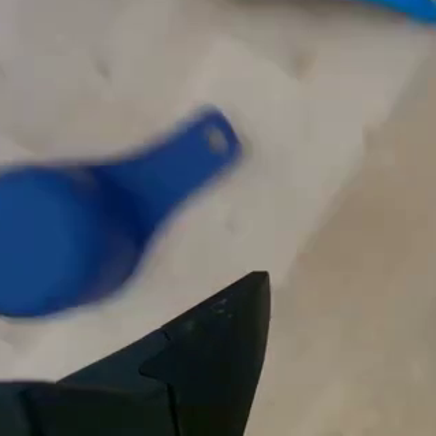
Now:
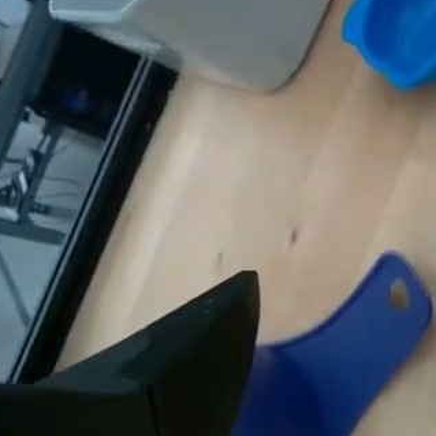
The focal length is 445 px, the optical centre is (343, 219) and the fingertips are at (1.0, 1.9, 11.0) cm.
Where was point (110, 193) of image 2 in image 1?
out of view
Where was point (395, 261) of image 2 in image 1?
[218, 118]
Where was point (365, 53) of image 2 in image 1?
out of view
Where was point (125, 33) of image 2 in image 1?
out of view
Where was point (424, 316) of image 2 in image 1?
[231, 154]
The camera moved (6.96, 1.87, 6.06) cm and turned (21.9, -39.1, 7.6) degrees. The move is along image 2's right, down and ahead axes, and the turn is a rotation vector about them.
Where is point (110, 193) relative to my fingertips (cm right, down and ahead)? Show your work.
Same point in image 1: out of view, so can't triangulate
Estimated depth ≈ 30.2 cm
Right of the camera ≈ -16.0 cm
Down from the camera ≈ -1.8 cm
Offset = (right, down, depth) − fingertips = (-16.0, -1.8, 30.2) − (1.0, 1.9, 11.0) = (-17.0, -3.7, 19.2) cm
Is that point where the fingertips would close? no
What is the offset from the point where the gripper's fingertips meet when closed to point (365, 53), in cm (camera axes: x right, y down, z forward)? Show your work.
Same point in image 1: out of view, so can't triangulate
Estimated depth ≈ 16.5 cm
Right of the camera = (x − centre x) × depth / focal length = (365 − 343) × 16.5 / 445 = 0.8 cm
Down from the camera = (y − centre y) × depth / focal length = (53 − 219) × 16.5 / 445 = -6.2 cm
Offset = (right, down, depth) − fingertips = (0.8, -6.2, 16.5) − (1.0, 1.9, 11.0) = (-0.2, -8.1, 5.5) cm
Is that point where the fingertips would close? no
